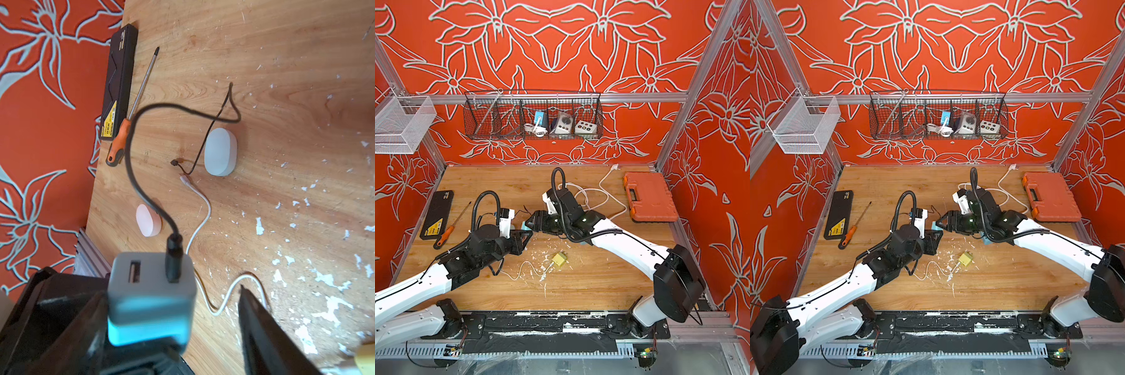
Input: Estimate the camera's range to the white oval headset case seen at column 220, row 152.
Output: 0.277 m
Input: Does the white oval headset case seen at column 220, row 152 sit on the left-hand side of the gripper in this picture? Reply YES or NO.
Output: NO
